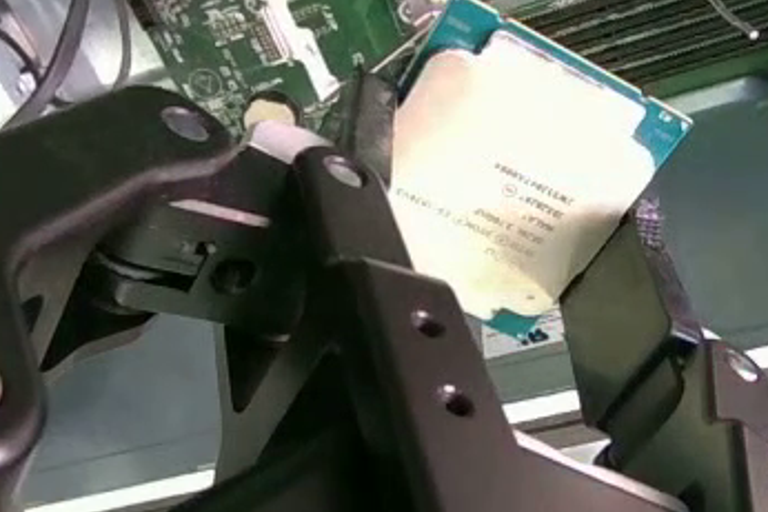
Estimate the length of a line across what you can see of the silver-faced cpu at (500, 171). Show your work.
Actual size ≈ 4.2 cm
Edges: (396, 110), (609, 234)
Size in pixels = √((609 - 396)² + (234 - 110)²) = 246 px
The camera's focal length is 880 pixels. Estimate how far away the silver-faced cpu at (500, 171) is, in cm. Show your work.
Distance = focal length × actual size / size in pixels = 880 × 4.2 / 246 = 15.0 cm
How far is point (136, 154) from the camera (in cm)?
9.5
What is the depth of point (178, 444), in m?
0.257
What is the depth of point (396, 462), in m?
0.072
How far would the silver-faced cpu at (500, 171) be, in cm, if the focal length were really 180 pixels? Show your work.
Distance = focal length × actual size / size in pixels = 180 × 4.2 / 246 = 3.1 cm
